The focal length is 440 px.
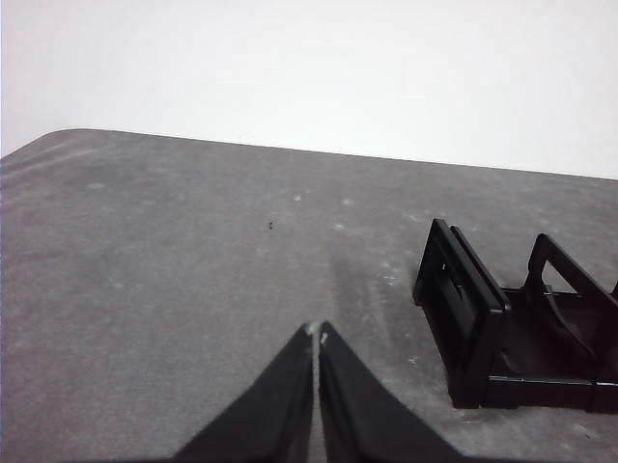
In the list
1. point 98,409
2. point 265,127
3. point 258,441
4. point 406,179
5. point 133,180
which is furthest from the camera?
point 265,127

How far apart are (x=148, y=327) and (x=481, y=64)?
59.5 cm

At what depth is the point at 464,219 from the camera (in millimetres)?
543

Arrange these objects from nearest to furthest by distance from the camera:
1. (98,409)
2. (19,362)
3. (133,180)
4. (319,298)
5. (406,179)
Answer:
(98,409)
(19,362)
(319,298)
(133,180)
(406,179)

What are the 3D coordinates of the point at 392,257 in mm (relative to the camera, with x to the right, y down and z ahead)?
(77, 25, 441)

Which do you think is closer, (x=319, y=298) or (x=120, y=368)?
(x=120, y=368)

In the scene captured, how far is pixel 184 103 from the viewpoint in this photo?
2.236 ft

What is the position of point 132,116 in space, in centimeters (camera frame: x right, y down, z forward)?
(-28.7, -18.1, 69.0)

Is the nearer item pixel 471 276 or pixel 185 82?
pixel 471 276

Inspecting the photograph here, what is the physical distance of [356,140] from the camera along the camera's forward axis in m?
0.711

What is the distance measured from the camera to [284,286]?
37.6cm

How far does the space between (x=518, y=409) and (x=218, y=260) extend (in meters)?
0.265

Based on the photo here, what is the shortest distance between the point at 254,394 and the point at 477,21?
684 mm

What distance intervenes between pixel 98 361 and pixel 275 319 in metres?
0.122

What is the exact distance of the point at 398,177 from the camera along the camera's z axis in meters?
0.650

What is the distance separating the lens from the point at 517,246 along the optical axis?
49.3 cm

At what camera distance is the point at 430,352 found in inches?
12.75

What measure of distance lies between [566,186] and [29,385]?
2.386 ft

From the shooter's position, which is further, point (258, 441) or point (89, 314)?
point (89, 314)

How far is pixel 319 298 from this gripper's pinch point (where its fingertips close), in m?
0.246

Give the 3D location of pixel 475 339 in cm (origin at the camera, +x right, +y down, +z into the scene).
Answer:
(9.5, 6.4, 26.2)

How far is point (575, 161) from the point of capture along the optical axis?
2.399ft

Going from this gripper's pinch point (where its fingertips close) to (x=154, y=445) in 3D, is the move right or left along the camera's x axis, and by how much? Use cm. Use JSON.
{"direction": "left", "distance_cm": 8.8}

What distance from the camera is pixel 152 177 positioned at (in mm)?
556

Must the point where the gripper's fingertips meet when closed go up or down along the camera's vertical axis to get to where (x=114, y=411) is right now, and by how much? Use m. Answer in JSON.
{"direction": "down", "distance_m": 0.073}

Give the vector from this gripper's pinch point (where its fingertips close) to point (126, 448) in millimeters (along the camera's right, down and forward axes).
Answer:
(-101, 85, 111)

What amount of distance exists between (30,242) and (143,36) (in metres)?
0.377
